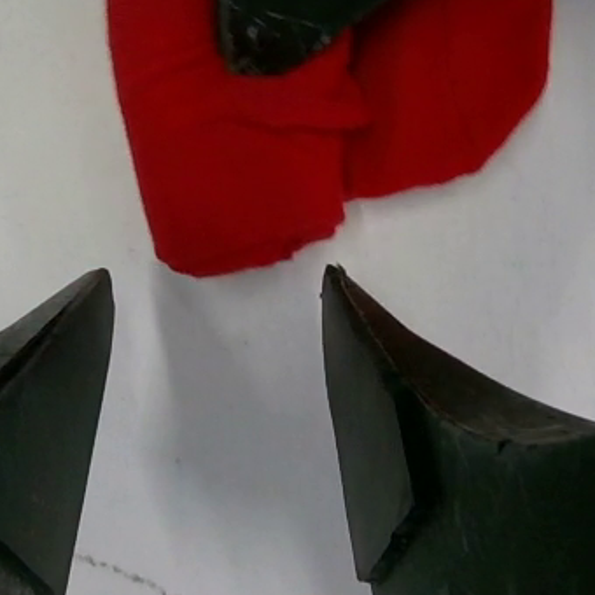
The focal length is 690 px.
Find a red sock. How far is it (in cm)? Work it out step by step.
Location: (452, 56)
Opposite edges: (356, 49), (548, 61)
Size in the image = √((548 - 356)² + (61 - 49)²) = 192 px
Physical size ≈ 4.1 cm
Depth = focal length × physical size / size in the image = 690 × 4.1 / 192 = 14.7 cm
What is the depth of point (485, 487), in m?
0.05
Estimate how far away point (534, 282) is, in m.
0.19
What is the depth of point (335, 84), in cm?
14.7
